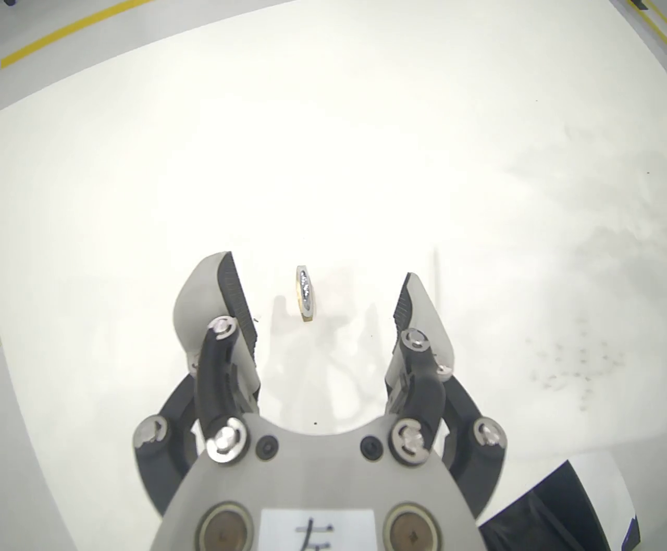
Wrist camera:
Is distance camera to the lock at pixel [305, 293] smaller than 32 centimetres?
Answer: Yes
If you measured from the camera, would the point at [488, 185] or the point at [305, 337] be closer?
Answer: The point at [305, 337]
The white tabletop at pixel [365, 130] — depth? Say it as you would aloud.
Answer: Twenty-six centimetres
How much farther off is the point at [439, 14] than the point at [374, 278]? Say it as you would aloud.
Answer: Six centimetres
